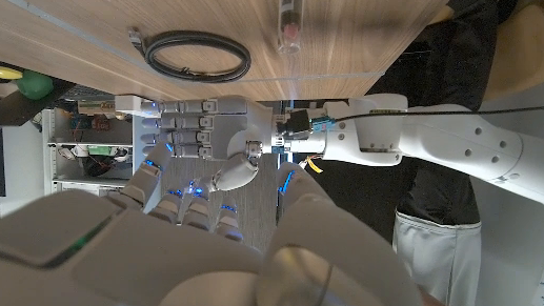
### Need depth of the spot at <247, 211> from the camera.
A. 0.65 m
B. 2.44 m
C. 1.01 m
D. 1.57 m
D

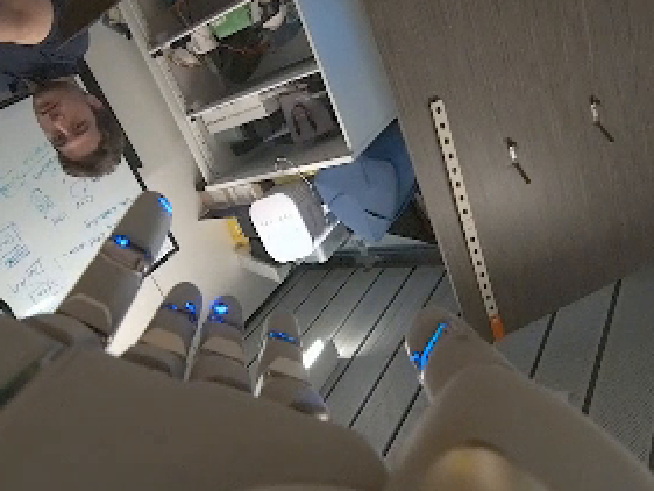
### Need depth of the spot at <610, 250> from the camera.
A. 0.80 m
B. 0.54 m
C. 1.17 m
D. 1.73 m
D

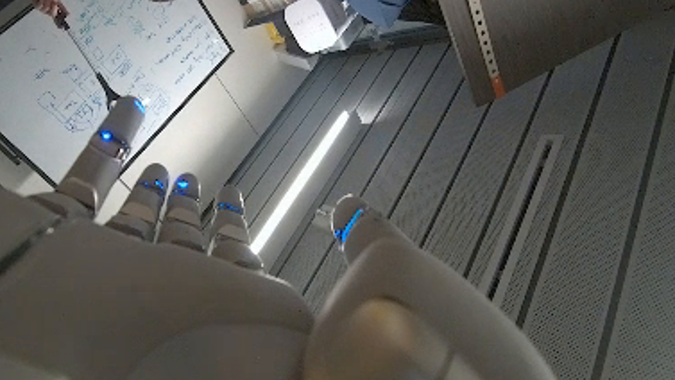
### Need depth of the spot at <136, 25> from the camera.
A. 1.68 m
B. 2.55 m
A

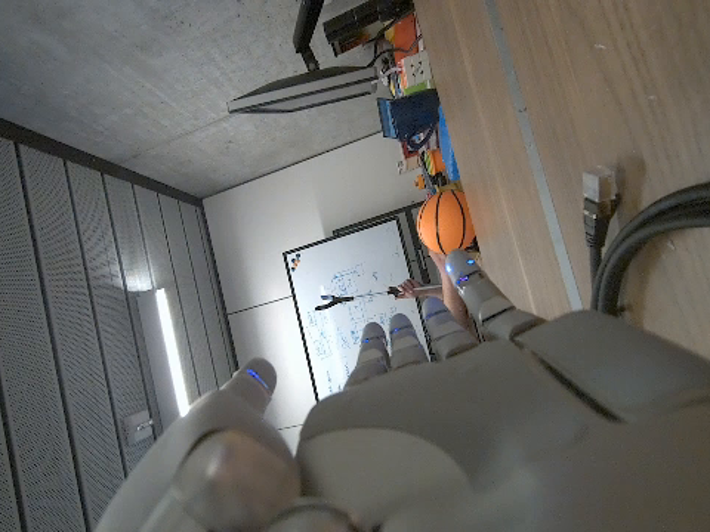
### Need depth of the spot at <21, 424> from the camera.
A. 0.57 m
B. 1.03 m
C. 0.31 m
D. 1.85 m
B

